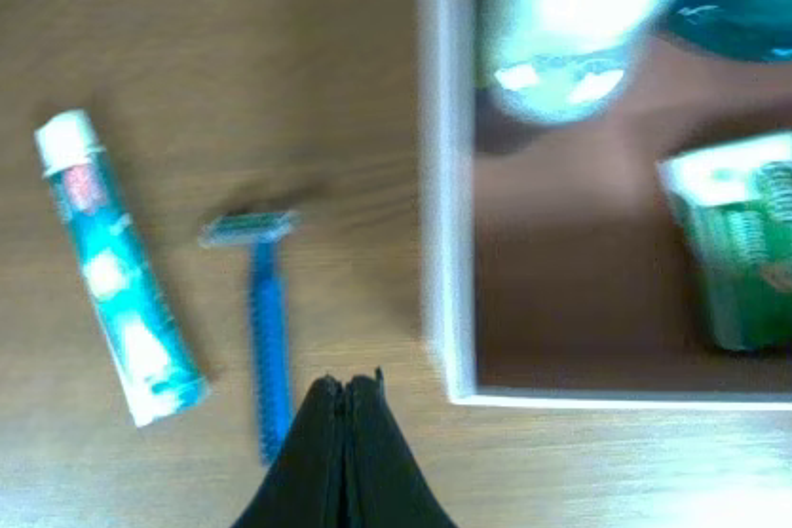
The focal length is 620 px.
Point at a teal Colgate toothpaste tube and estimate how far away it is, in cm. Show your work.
Position in the image: (156, 371)
Edges: (65, 112), (173, 412)
Size in pixels = sqrt((173 - 65)^2 + (412 - 112)^2) = 319 px
Real size: about 14.8 cm
Depth = focal length * real size / size in pixels = 620 * 14.8 / 319 = 28.8 cm
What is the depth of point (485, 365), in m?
0.270
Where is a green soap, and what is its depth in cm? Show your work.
Position in the image: (743, 187)
Edges: (735, 143), (780, 345)
Size in pixels = sqrt((780 - 735)^2 + (345 - 143)^2) = 207 px
Real size: about 9.0 cm
Depth = focal length * real size / size in pixels = 620 * 9.0 / 207 = 27.0 cm
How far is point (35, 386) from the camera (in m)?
0.296
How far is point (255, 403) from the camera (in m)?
0.292
